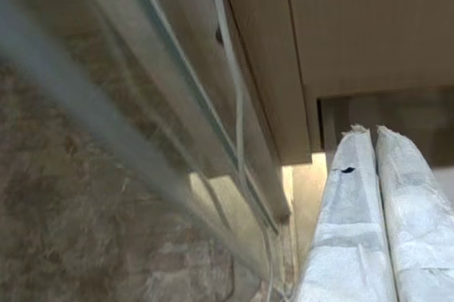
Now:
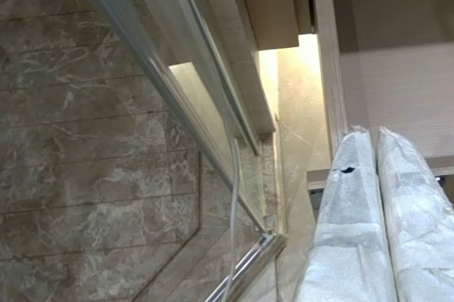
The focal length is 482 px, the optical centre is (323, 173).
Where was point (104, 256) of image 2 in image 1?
out of view
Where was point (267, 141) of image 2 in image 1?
[285, 222]
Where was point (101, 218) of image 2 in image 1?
[156, 282]
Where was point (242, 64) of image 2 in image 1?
[272, 184]
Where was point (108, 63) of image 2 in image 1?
[156, 152]
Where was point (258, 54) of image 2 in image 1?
[280, 168]
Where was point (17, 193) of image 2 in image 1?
[89, 261]
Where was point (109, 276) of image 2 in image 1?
out of view
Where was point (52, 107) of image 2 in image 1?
[114, 190]
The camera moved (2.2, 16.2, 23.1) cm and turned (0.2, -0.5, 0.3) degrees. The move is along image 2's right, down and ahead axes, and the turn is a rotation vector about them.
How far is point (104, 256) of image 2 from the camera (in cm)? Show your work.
Match in image 1: out of view, so can't triangulate
Estimated depth ≈ 76.0 cm
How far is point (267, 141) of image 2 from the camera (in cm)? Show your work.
Match in image 1: (285, 222)
Lens distortion: small
With the camera's turn undone = (285, 222) rotated by (-0.2, 0.5, -0.3) degrees = (289, 224)
Shift in y = 224 − 141 = 83 px
Pixels from centre = 224 − 173 = 51 px
Depth = (focal length × move down − pixels from centre × move ahead) / shift = (482 × 16.2 − 51 × 23.1) / 83 = (7808.4 − 1178.1) / 83 = 6630.3 / 83 = 79.9 cm
